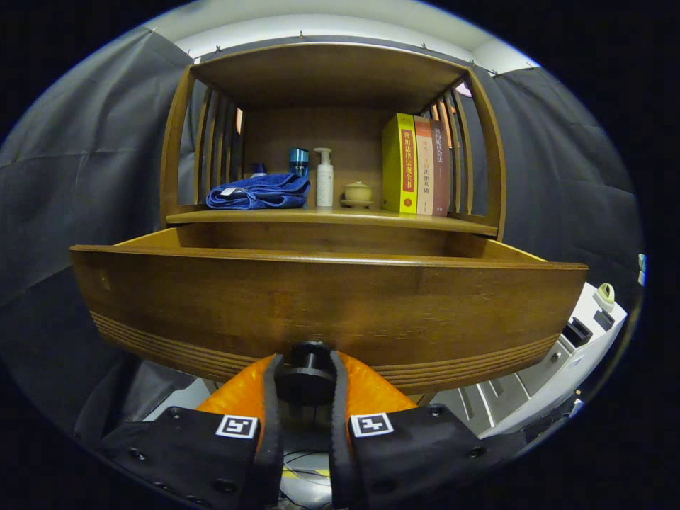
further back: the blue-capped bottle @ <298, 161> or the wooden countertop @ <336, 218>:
the blue-capped bottle
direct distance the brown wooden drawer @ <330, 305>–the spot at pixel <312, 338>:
1.3 in
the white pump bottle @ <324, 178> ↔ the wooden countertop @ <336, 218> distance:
14.1 in
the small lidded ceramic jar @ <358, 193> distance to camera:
23.3 in
